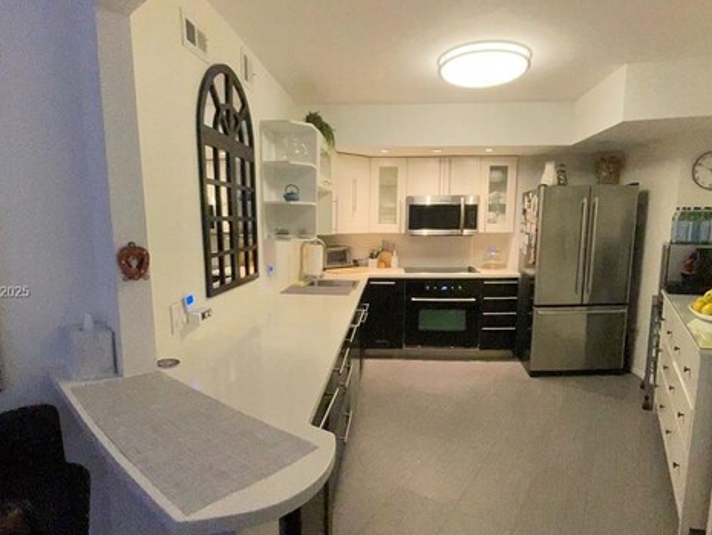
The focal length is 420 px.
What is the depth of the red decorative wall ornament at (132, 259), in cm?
153.8
